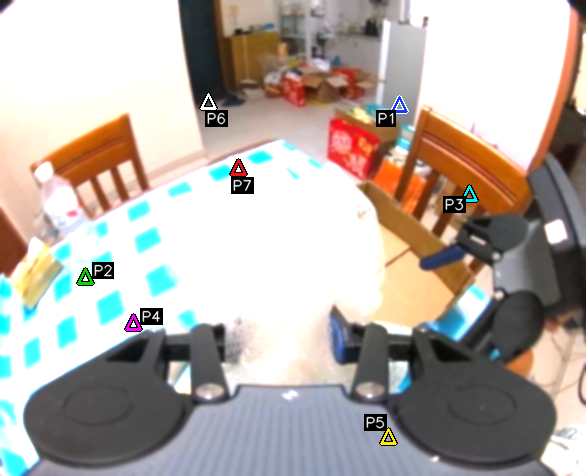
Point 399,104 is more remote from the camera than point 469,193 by 1.209 metres.
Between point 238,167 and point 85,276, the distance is 0.420 metres.
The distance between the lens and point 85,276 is 0.416 metres.
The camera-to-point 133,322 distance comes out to 0.333 metres.
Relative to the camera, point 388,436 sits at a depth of 0.042 metres.
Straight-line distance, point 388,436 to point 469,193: 0.710 metres.
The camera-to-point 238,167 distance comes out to 0.623 metres.
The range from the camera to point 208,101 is 2.959 metres.
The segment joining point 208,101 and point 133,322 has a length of 3.341 metres.
